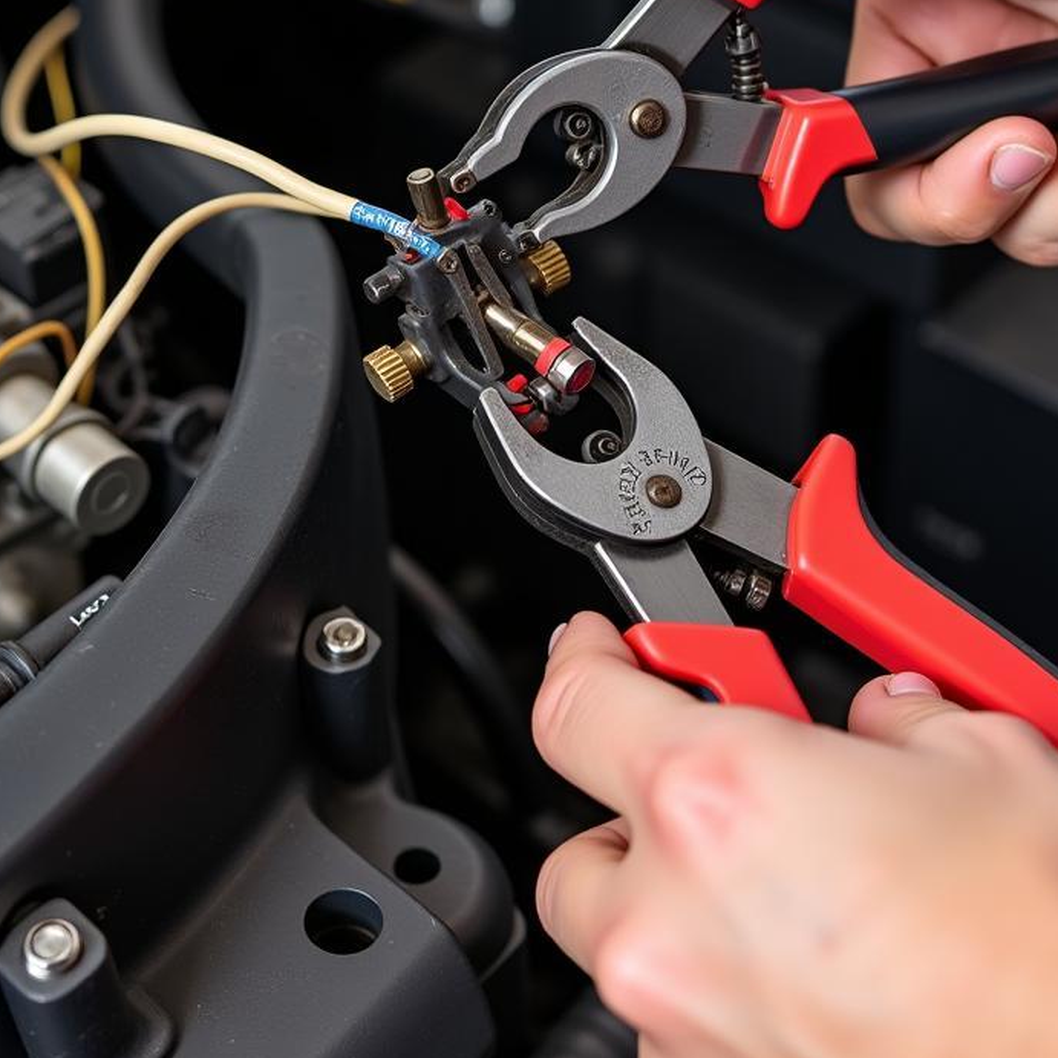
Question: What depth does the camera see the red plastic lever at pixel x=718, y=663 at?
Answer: 0.547m

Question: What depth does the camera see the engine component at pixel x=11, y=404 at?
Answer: 0.610m

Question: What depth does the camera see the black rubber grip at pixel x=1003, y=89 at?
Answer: 0.649m

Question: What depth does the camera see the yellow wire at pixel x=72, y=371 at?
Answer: 0.590m

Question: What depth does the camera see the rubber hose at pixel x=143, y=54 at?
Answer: 0.667m

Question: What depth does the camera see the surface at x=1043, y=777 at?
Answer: 0.507m

